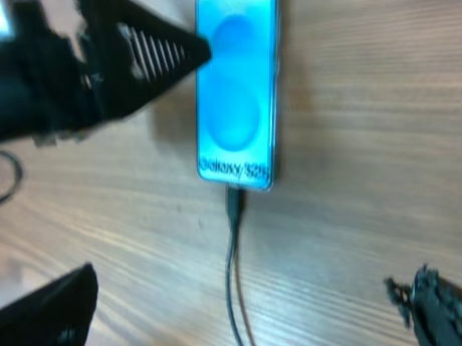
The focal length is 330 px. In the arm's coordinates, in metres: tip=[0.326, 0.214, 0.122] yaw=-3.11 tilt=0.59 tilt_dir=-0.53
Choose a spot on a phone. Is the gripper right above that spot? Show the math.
Phone: at (238, 9)
Spot straight below the gripper: (358, 195)
Offset right in the image ≈ -0.087 m
Offset up in the image ≈ 0.127 m
Image right, in the arm's axes = (cos(yaw), sin(yaw)) = (cos(-3.11), sin(-3.11)) = (-1.000, -0.032)
Image up, in the arm's axes = (-sin(yaw), cos(yaw)) = (0.032, -1.000)
Move = offset right · image right + offset up · image up = -0.087 · (-1.000, -0.032) + 0.127 · (0.032, -1.000) = (0.091, -0.124) m
Goal = tip + move = (0.326, 0.214) + (0.091, -0.124) = (0.417, 0.090) m
Distance to move = √(0.091² + (-0.124)²) = 0.154 m
Lined up (within 0.02 m)? 0.154 ≥ 0.02, so no
